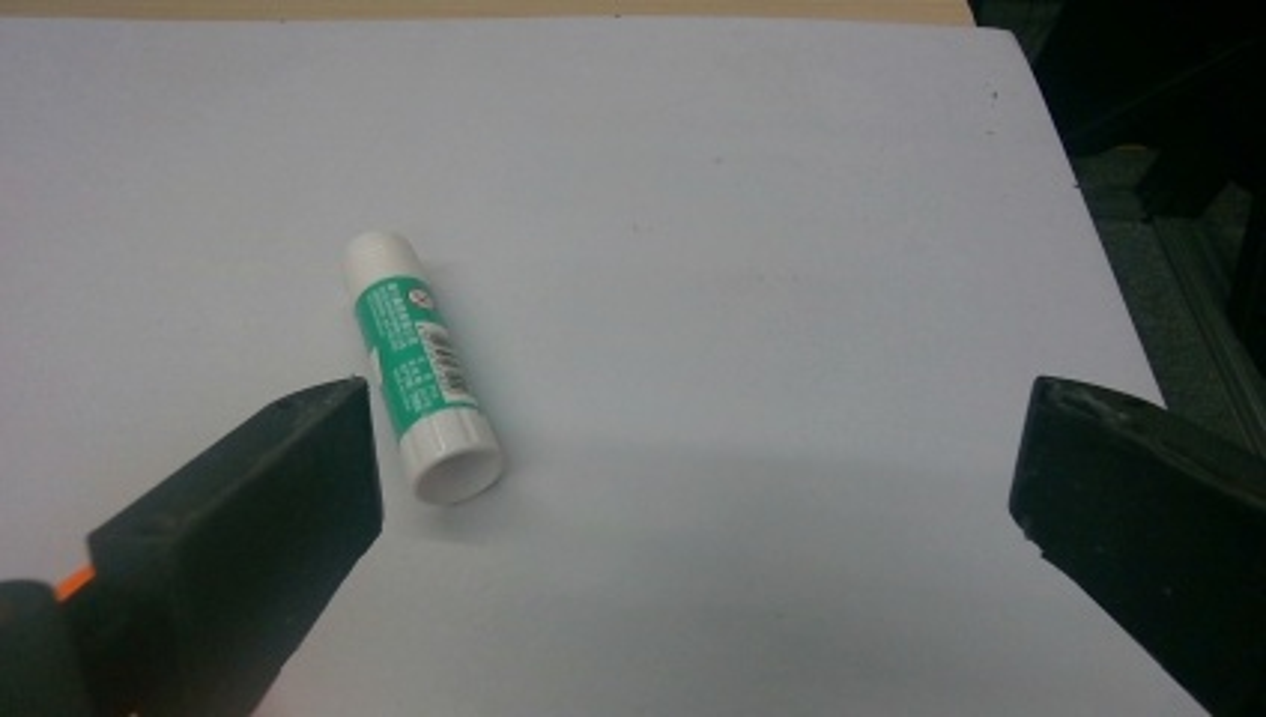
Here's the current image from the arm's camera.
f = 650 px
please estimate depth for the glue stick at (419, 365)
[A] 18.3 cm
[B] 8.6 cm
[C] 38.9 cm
[A] 18.3 cm
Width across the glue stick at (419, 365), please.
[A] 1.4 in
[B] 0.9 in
[B] 0.9 in
